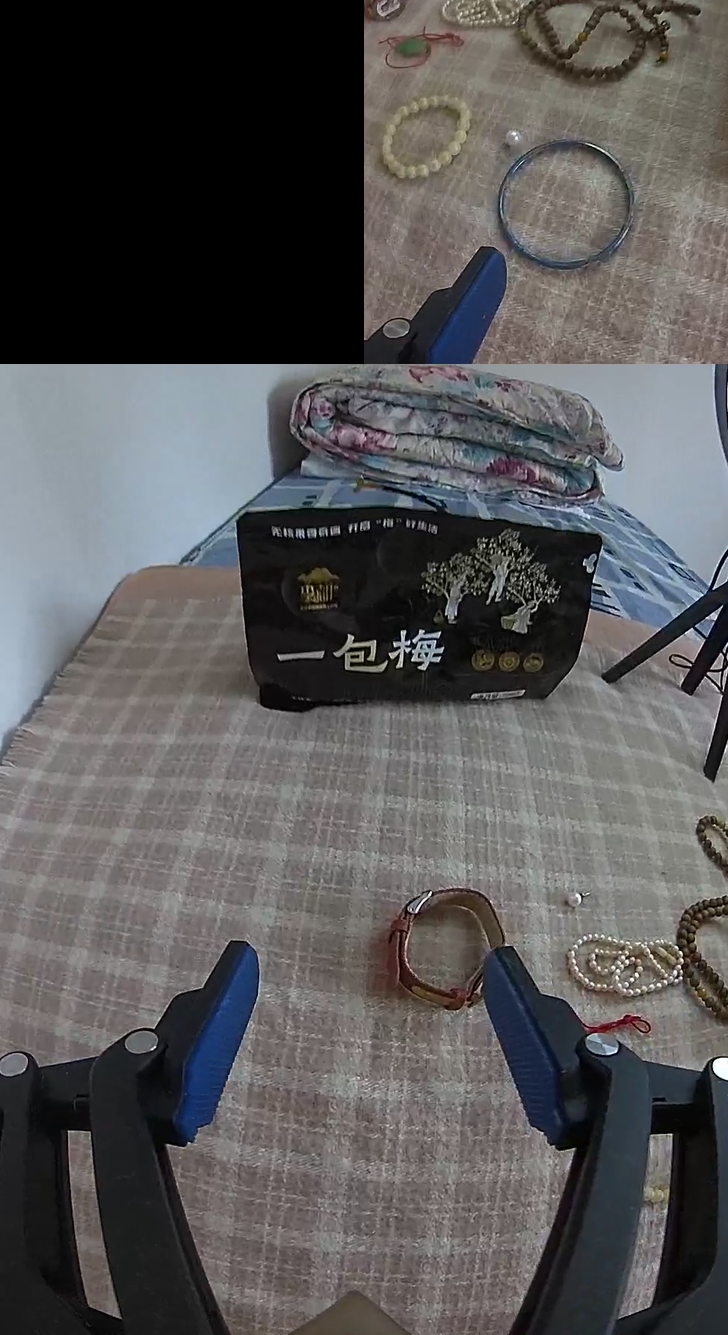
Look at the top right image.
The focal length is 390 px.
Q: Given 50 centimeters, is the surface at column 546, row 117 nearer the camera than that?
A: yes
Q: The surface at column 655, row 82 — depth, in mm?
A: The surface at column 655, row 82 sits about 218 millimeters away.
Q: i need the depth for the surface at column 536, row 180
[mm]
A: Estimated at 203 millimeters.
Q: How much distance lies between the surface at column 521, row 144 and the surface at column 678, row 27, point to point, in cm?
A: Best guess: 13.5 centimeters.
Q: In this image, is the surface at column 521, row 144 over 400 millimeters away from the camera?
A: no
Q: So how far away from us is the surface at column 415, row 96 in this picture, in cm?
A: Its depth is about 24.4 centimeters.
